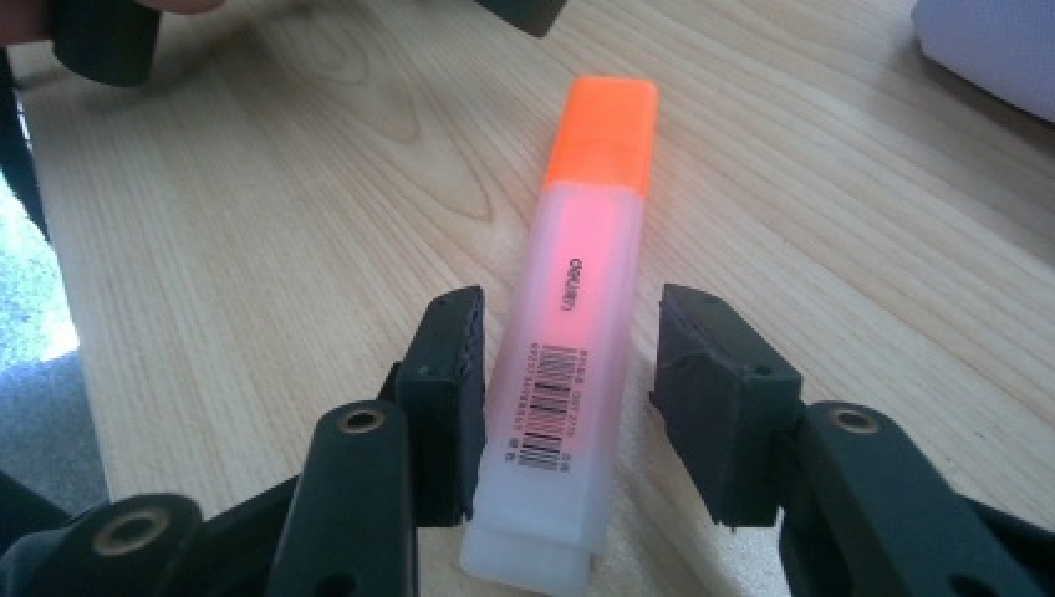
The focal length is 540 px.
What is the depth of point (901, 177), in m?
0.14
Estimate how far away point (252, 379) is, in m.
0.12
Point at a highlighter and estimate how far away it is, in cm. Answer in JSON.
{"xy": [556, 391], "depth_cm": 9.7}
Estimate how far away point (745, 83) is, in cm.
16.2
